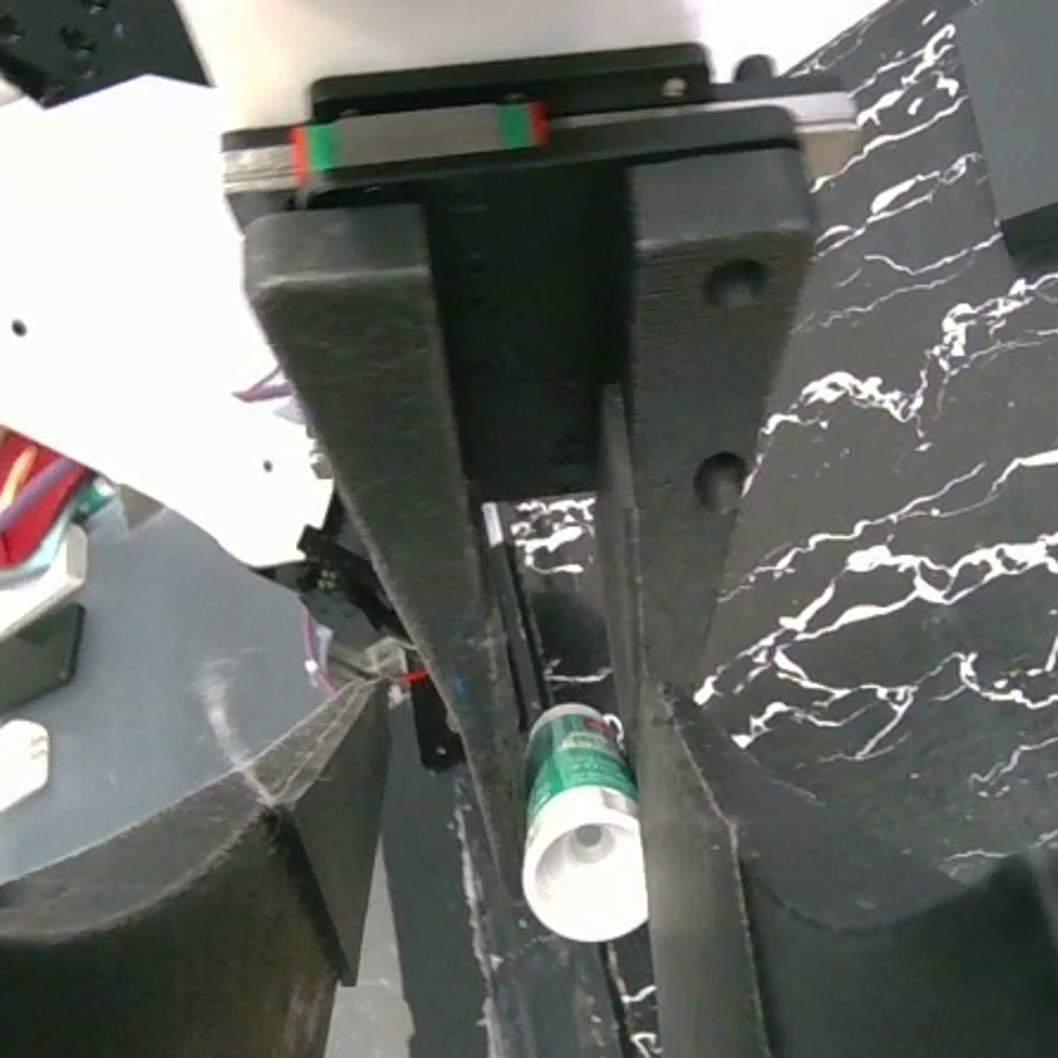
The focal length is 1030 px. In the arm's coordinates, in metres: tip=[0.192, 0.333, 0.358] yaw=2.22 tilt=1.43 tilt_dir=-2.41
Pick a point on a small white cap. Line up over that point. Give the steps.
Small white cap: pixel (584, 843)
Going straight down, the gripper lands at: (584, 749)
Gap right in the image ≈ 0.002 m
Gap up in the image ≈ -0.016 m
Image right, in the arm's axes = (cos(yaw), sin(yaw)) = (cos(2.22), sin(2.22)) = (-0.605, 0.797)
Image up, in the arm's axes = (-sin(yaw), cos(yaw)) = (-0.797, -0.605)
Move = gap right × image right + gap up × image up = 0.002 × (-0.605, 0.797) + (-0.016) × (-0.797, -0.605) = (0.012, 0.011) m
Goal = tip + move = (0.192, 0.333) + (0.012, 0.011) = (0.204, 0.344) m
Distance to move = √(0.012² + 0.011²) = 0.016 m
Lined up before moving (within 0.02 m)? 0.016 < 0.02, so yes
